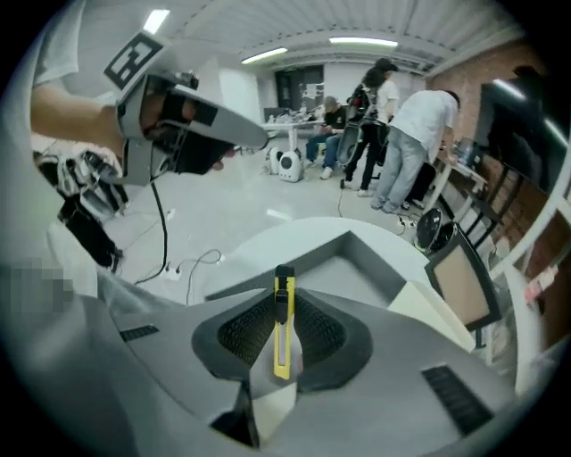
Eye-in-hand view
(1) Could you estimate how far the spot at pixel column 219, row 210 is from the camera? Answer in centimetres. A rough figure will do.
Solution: 164 centimetres
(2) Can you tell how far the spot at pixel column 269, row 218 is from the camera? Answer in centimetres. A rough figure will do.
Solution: 144 centimetres
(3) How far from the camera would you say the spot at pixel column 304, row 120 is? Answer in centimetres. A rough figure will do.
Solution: 185 centimetres
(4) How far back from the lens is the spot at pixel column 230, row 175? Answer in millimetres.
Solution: 2369 millimetres
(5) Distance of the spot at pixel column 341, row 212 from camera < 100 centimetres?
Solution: no
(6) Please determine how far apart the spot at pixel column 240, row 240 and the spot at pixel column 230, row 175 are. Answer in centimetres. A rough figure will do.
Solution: 170 centimetres
